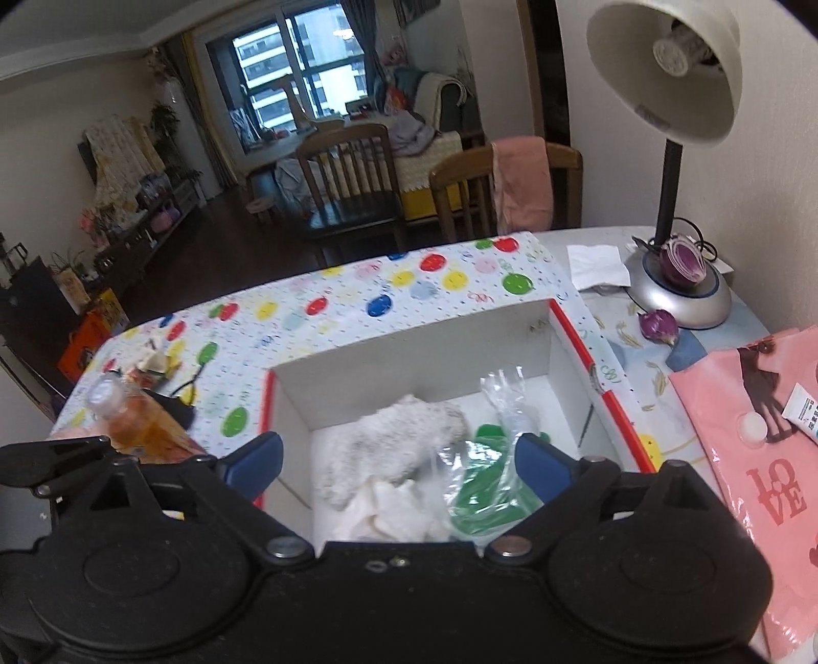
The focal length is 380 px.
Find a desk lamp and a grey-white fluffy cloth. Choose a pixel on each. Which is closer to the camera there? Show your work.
Desk lamp: pixel (657, 79), depth ≈ 20.7 cm
Grey-white fluffy cloth: pixel (390, 443), depth ≈ 35.2 cm
Depths: 20.7 < 35.2
Closer to the camera: desk lamp
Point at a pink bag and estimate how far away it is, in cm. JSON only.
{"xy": [717, 386], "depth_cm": 31.0}
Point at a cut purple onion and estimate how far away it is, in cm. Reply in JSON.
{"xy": [683, 263], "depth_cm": 38.2}
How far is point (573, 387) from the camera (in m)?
0.320
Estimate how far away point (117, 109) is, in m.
2.592
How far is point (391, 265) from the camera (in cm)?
63.0
